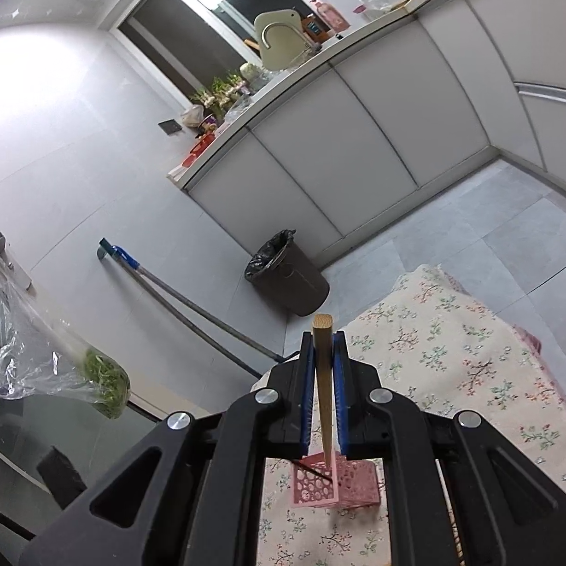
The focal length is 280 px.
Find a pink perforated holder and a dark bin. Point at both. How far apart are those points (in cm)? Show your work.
Pink perforated holder: at (353, 487), depth: about 27.1 cm
Dark bin: at (281, 271), depth: about 108.5 cm
Offset in the image plane: about 32.9 cm
Depth offset = 108.5 - 27.1 = 81.4 cm
Straight-line distance = sqrt(offset in the image plane^2 + depth offset^2) = sqrt(32.9^2 + 81.4^2) = 87.8 cm
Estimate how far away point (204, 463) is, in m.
0.064
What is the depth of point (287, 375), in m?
0.095
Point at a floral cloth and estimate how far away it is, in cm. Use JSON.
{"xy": [437, 346], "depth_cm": 41.2}
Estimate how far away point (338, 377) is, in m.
0.092
